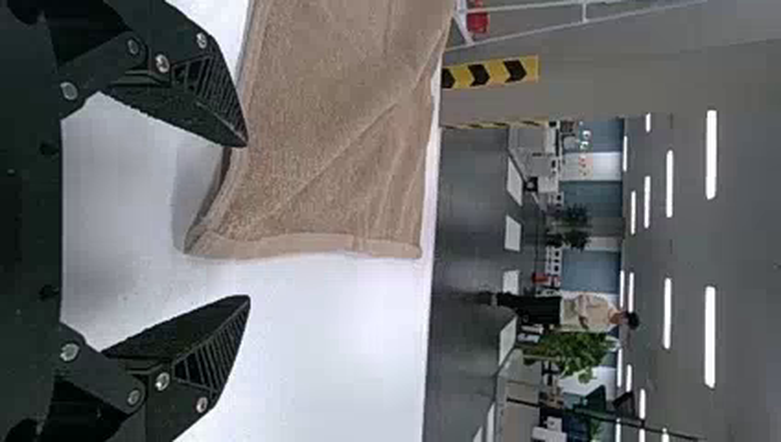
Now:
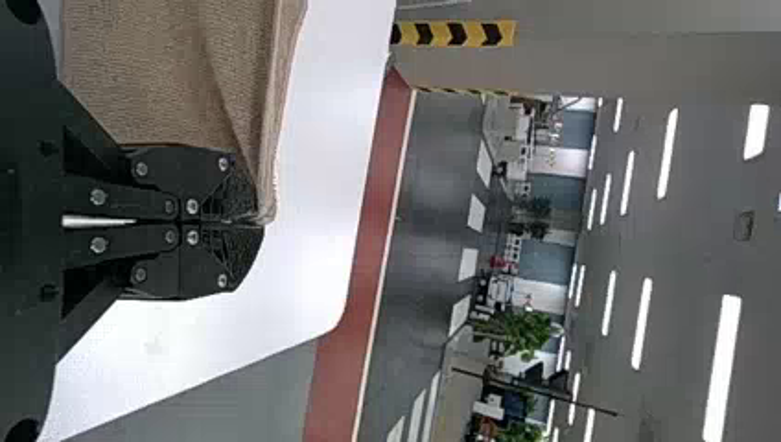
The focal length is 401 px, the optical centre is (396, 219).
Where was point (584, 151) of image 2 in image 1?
[617, 153]
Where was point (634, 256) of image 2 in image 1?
[690, 263]
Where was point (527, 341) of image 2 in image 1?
[582, 360]
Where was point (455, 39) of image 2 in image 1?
[478, 80]
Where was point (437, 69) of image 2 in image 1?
[463, 109]
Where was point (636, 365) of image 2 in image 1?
[710, 383]
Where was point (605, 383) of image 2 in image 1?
[676, 402]
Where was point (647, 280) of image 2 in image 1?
[709, 289]
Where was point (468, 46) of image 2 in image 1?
[492, 85]
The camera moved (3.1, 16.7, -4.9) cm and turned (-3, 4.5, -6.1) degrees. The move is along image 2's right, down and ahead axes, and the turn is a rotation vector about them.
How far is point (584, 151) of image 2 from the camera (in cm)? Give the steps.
In image 1: (617, 153)
Lens distortion: small
Without the rotation = (617, 153) rotated by (3, -4.5, 6.1) degrees = (586, 156)
Shift in y = 156 − 151 = 5 px, too small to triangulate
Estimated depth ≈ 1209.3 cm
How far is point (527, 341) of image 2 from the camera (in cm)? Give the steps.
In image 1: (582, 360)
Lens distortion: small
Without the rotation = (582, 360) rotated by (3, -4.5, 6.1) degrees = (528, 349)
Shift in y = 349 − 341 = 8 px, too small to triangulate
Estimated depth ≈ 844.6 cm
